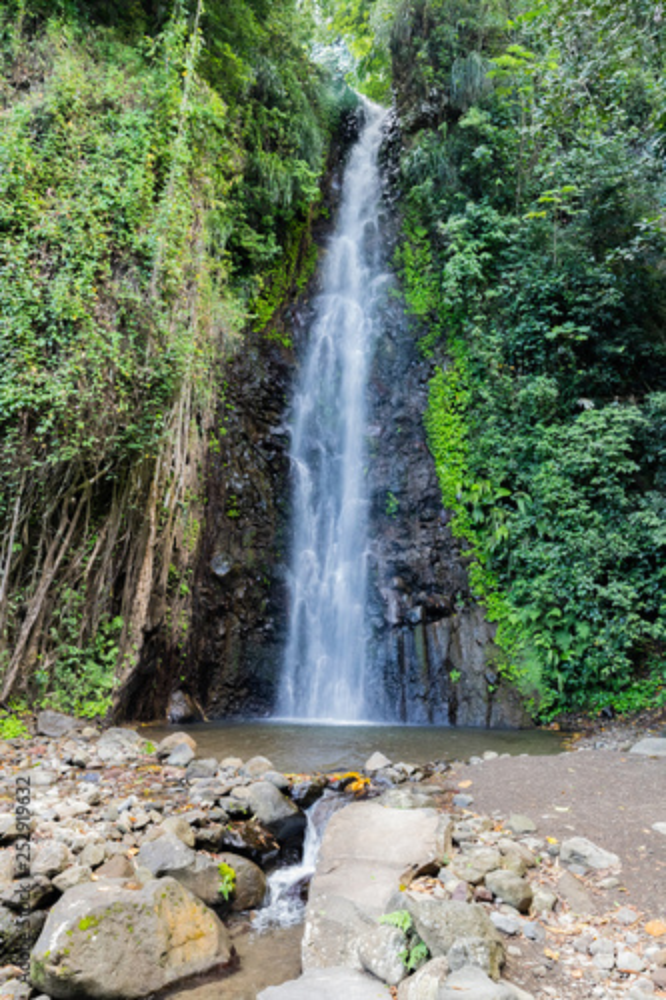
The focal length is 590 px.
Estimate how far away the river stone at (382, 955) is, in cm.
267.7
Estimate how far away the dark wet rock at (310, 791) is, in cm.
507.0
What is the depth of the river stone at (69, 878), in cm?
331.4
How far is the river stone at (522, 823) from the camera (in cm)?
401.2
